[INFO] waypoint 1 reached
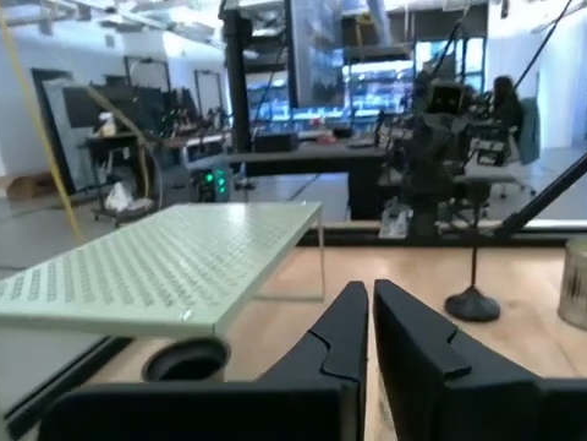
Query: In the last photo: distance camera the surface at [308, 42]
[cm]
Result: 109.9
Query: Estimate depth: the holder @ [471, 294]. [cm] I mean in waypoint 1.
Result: 48.5
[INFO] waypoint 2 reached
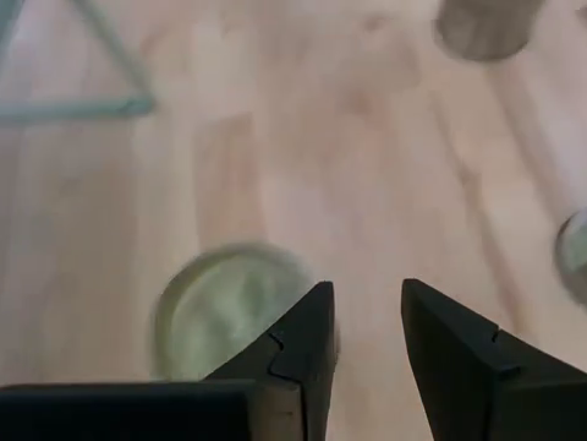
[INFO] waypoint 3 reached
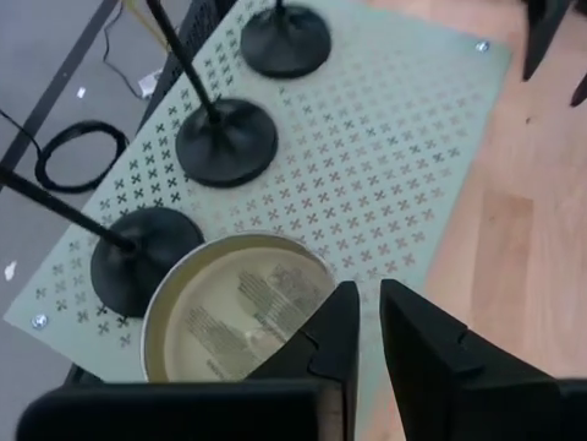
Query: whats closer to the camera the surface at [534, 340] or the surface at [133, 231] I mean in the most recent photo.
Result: surface at [133, 231]
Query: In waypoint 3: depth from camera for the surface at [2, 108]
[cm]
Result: 158.6
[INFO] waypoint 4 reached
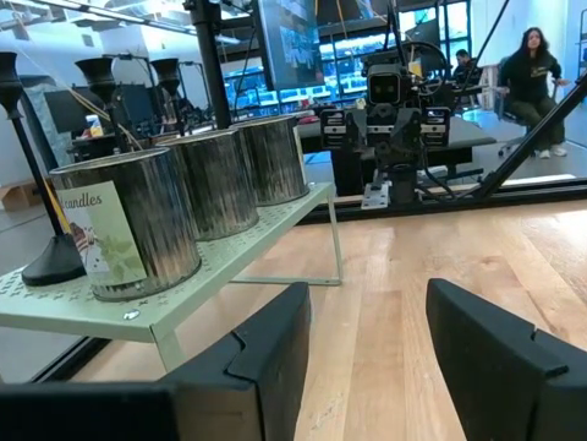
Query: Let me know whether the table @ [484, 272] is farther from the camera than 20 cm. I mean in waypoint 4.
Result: Yep
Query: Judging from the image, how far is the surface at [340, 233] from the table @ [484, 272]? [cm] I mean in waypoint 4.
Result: 28.0
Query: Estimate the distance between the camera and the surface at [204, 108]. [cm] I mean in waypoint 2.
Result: 33.0
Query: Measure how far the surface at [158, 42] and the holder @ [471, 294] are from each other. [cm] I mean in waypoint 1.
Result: 532.1
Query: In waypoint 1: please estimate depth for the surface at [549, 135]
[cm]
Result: 420.2
